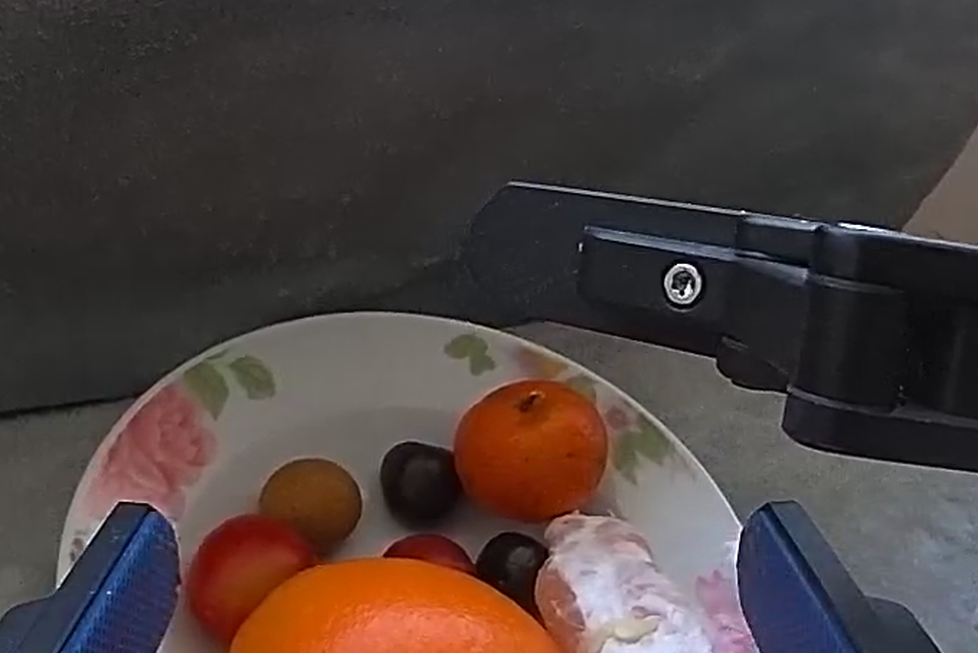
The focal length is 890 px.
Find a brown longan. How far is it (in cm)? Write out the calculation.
Location: (310, 499)
Endpoints: (273, 471), (356, 527)
Apparent size = √((356 − 273)² + (527 − 471)²) = 100 px
Actual size ≈ 2.6 cm
Depth = focal length × actual size / apparent size = 890 × 2.6 / 100 = 23.1 cm
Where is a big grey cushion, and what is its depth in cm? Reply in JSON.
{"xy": [43, 13], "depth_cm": 15.9}
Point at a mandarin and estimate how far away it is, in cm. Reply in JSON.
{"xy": [527, 449], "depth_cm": 22.0}
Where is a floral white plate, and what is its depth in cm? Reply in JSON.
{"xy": [333, 371], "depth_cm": 25.2}
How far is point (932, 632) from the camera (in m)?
0.250
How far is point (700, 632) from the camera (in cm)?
16.8
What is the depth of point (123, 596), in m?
0.094
